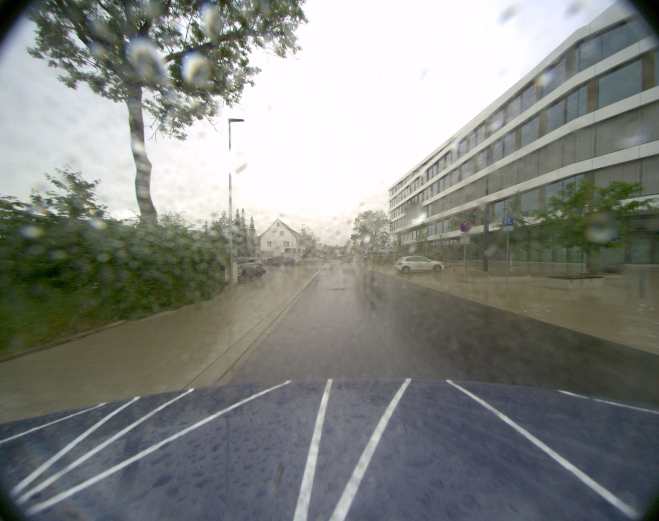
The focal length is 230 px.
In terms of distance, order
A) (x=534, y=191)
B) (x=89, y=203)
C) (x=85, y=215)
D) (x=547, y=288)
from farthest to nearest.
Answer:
(x=534, y=191), (x=547, y=288), (x=85, y=215), (x=89, y=203)

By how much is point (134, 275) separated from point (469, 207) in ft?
146

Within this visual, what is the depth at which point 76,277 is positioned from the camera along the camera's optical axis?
6.07m

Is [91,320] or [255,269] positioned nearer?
[91,320]

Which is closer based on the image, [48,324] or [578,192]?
[48,324]

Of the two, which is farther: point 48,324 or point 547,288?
point 547,288

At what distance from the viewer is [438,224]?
53246 mm

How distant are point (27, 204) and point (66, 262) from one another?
1.92 meters

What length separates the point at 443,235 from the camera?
162 feet

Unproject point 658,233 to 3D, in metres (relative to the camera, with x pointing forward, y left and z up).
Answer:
(21.08, -29.90, 2.73)

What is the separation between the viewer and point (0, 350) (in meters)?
3.58

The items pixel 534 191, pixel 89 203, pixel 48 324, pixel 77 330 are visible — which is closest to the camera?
pixel 48 324

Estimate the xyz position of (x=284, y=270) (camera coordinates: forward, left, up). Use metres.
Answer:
(29.63, 5.92, -0.89)

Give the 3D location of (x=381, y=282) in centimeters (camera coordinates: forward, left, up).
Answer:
(1479, -322, -123)

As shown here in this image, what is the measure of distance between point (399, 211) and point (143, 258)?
78982mm

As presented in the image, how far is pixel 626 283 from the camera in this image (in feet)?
36.4

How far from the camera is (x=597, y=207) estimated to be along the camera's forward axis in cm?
1310

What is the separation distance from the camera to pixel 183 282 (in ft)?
24.2

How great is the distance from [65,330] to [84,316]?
39 cm

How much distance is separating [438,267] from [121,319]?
774 inches

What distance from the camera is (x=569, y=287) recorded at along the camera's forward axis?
8.95 metres

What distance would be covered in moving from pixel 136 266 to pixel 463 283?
13604 millimetres

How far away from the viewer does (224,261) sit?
31.1 ft
